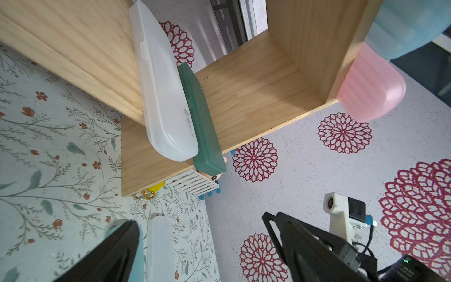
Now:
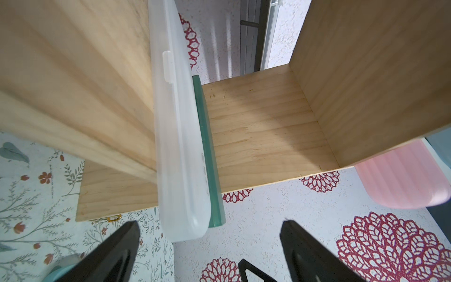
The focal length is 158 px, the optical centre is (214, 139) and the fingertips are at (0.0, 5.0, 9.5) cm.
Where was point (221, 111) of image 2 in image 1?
[214, 88]
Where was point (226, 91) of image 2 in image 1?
[216, 71]
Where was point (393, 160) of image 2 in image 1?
[356, 75]
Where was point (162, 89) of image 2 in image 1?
[142, 65]
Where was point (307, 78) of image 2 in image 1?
[281, 35]
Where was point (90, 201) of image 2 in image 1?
[129, 181]
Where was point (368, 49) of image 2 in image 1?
out of view
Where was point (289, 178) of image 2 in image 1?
[278, 124]
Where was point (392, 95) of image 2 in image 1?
[327, 18]
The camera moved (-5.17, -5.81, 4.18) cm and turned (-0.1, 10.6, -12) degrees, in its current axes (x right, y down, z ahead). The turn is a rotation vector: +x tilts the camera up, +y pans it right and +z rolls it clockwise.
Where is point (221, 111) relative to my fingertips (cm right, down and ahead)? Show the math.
Same point in image 1: (214, 88)
Lens distortion: small, but non-square pixels can throw off triangulation
Depth ~ 28.3 cm
Right of the camera ~ 1.1 cm
Down from the camera ~ -4.8 cm
Offset = (right, down, depth) - fingertips = (1.1, -4.8, 28.3) - (0.0, 5.0, 9.5) = (1.1, -9.8, 18.8) cm
If I closed now, would that point be between the fingertips? no
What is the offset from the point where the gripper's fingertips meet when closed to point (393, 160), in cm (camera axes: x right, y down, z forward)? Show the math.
Same point in image 1: (356, 75)
Lens distortion: small
Corrected for the turn = (356, 75) rotated by (0.1, -10.6, 12) degrees = (319, 107)
Disparity in x = 319 - 393 = -74 px
Pixels from centre = 319 - 214 = 105 px
Depth = (focal length * move right - pixels from centre * move ahead) / disparity = (158 * (-5.17) - 105 * 4.18) / (-74) = (-816.86 - 438.9) / (-74) = -1255.76 / (-74) = 17.0 cm
Right of the camera ~ 19.3 cm
Down from the camera ~ 2.1 cm
Offset = (right, down, depth) - fingertips = (19.3, 2.1, 17.0) - (0.0, 5.0, 9.5) = (19.3, -2.9, 7.5) cm
If I closed now, would that point be between the fingertips? no
